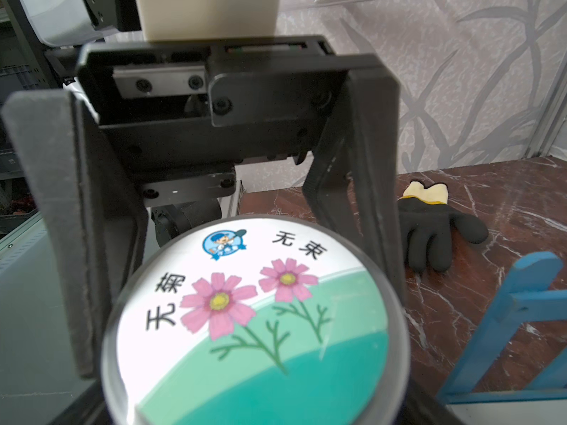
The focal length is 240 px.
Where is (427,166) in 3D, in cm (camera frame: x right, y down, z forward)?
(36.8, -11.2, 67.5)

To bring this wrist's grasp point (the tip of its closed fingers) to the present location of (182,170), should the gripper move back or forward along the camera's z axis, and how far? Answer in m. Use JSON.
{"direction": "forward", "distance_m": 0.021}

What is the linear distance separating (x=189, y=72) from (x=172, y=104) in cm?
1.9

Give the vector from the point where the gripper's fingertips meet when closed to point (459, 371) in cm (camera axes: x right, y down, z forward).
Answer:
(14.7, 6.5, 11.1)

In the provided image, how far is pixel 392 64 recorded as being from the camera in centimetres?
55.3

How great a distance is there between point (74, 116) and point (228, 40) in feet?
0.21

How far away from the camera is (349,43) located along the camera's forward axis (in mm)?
526

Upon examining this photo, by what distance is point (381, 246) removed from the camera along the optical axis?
0.08m

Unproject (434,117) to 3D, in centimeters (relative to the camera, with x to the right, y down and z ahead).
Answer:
(35.1, -20.9, 61.5)

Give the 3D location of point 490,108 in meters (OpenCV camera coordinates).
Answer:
(0.469, -0.222, 0.615)

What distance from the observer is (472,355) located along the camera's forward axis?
192 mm

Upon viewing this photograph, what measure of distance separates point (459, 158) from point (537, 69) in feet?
0.65

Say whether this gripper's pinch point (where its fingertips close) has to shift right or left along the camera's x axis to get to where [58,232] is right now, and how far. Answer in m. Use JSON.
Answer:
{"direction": "left", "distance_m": 0.050}

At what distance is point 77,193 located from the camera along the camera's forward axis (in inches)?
2.36

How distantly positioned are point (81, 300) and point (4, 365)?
1.319 ft

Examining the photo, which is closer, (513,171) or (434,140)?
(513,171)

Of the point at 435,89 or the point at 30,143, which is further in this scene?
the point at 435,89

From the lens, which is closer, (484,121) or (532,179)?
(532,179)

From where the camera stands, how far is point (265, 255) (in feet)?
0.27

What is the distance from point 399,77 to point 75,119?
645 millimetres

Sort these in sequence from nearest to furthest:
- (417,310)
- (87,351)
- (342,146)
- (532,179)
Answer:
1. (87,351)
2. (342,146)
3. (417,310)
4. (532,179)

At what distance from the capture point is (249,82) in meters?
0.09

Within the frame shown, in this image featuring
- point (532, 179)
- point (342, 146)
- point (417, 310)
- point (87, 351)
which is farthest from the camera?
point (532, 179)

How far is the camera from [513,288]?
0.15m

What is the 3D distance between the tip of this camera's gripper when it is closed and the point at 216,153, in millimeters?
85

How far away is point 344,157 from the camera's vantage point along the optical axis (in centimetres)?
11.1

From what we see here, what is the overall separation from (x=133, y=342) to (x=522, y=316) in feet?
0.68
